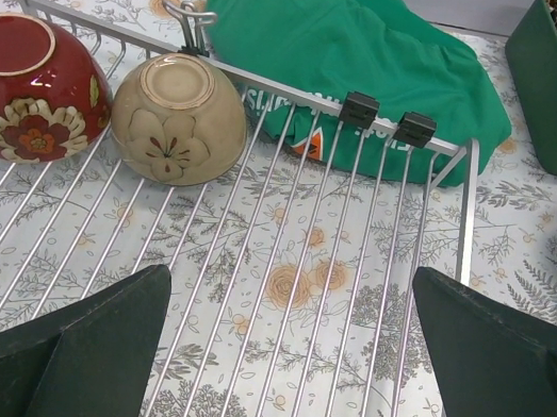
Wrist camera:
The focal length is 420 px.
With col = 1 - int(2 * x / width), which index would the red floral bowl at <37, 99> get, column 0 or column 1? column 1
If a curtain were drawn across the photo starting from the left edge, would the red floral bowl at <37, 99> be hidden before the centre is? yes
